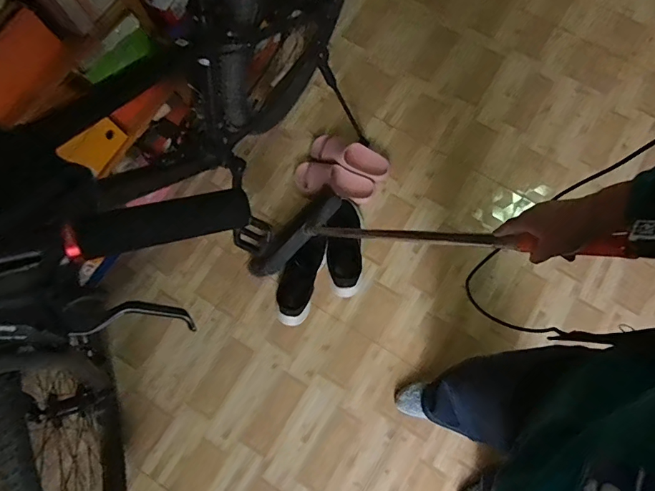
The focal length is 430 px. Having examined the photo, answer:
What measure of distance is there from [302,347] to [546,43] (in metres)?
1.215

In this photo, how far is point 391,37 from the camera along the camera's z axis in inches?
54.42

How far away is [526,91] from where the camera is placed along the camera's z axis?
1.317 metres

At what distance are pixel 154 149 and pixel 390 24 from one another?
32.82 inches

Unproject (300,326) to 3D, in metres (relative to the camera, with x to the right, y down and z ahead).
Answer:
(-0.073, 0.221, 1.177)

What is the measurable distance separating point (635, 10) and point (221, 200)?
5.272 feet

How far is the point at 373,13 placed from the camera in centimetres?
138.1

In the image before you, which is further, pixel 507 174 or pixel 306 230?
pixel 507 174

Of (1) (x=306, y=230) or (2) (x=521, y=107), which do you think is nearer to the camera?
(1) (x=306, y=230)

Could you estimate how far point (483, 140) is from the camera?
133.4 cm

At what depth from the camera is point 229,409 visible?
1167mm

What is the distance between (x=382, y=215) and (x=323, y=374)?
478 mm

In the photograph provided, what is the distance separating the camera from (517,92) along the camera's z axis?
1317 millimetres

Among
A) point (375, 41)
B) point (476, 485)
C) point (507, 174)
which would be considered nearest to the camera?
point (476, 485)

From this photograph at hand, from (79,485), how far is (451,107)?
4.372ft

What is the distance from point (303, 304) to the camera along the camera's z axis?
1.159 meters

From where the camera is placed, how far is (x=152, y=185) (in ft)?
2.443

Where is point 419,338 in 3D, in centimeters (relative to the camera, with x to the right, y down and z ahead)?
(25.3, 25.5, 116.9)

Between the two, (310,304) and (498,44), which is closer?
(310,304)

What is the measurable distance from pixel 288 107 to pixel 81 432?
0.946 meters

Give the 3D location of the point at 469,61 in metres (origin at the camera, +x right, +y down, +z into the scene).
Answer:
(0.445, -0.577, 1.324)

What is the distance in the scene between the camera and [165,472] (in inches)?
43.94

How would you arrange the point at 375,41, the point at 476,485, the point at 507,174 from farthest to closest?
the point at 375,41 → the point at 507,174 → the point at 476,485
